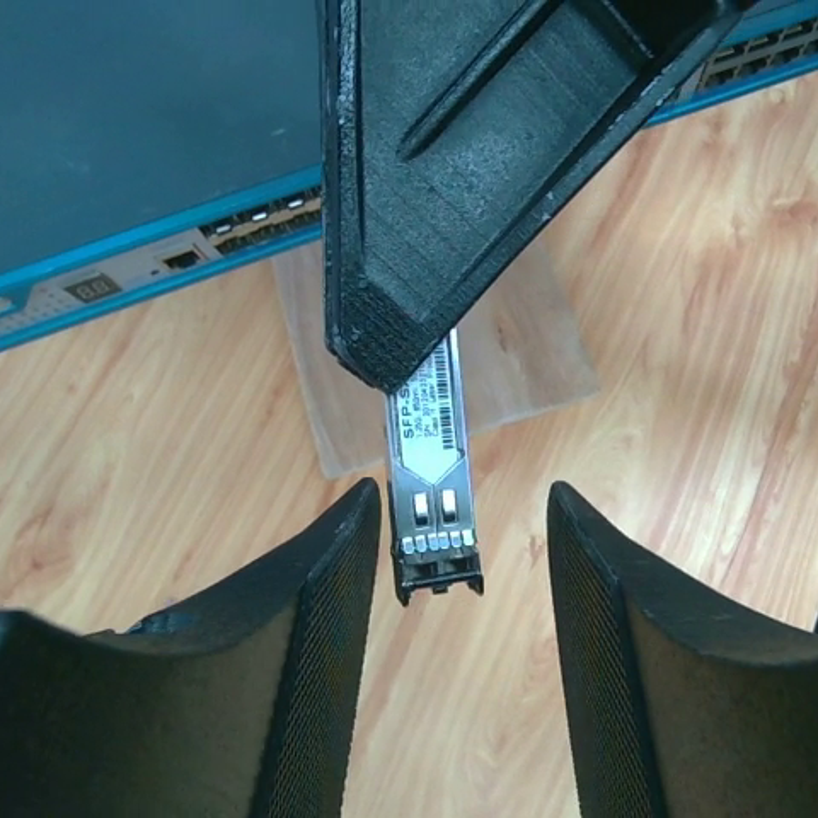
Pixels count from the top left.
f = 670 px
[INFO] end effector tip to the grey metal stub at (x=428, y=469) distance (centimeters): 3.7
